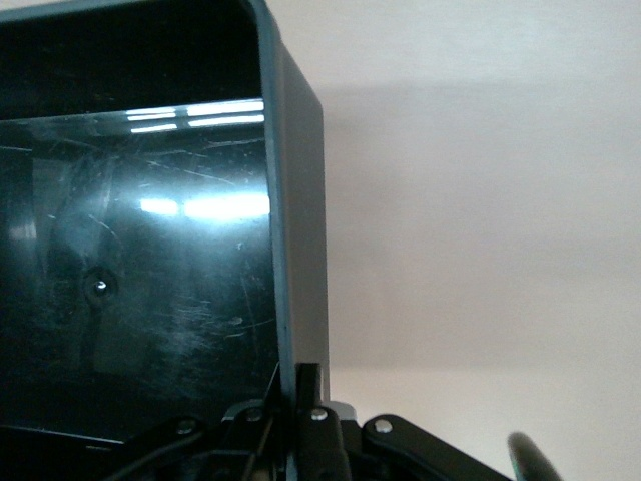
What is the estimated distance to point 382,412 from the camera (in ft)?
1.35

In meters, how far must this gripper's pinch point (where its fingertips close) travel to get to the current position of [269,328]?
0.08

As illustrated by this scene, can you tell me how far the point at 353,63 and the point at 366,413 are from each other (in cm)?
34.1

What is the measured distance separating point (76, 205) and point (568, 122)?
360mm

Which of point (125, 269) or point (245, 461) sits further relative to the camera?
point (125, 269)

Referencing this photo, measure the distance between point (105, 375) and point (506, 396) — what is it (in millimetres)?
368

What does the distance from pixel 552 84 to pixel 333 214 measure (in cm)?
19.5

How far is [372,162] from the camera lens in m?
0.32

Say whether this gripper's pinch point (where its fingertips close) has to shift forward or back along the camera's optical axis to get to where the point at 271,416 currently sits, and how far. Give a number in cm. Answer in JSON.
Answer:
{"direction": "back", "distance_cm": 4.6}

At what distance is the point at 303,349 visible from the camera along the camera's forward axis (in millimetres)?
145

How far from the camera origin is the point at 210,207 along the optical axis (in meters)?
0.23

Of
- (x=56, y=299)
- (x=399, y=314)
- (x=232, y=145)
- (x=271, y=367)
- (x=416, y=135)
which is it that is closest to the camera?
(x=232, y=145)

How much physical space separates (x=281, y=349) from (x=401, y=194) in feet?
0.75

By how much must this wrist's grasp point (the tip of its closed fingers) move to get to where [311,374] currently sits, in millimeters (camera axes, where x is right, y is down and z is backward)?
(7, -10, 17)

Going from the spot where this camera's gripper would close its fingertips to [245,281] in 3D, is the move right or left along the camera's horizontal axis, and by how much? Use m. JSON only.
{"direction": "left", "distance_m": 0.036}

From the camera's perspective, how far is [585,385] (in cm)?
38.3

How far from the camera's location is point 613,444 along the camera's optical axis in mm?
407

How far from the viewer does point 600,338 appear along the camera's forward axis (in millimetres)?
363

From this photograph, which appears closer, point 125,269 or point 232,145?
point 232,145

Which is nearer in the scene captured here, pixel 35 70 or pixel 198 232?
pixel 35 70

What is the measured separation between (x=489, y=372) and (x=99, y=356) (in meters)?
0.35

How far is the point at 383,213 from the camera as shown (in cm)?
33.3

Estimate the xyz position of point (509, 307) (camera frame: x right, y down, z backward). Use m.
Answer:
(0.173, 0.060, -0.358)

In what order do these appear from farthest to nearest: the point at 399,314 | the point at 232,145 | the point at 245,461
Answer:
the point at 399,314
the point at 232,145
the point at 245,461

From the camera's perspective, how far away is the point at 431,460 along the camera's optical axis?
0.309 feet

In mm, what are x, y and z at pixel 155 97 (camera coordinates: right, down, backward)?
(-89, -77, -205)

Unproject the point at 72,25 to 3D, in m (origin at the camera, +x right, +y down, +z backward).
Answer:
(-0.079, -0.068, -0.121)
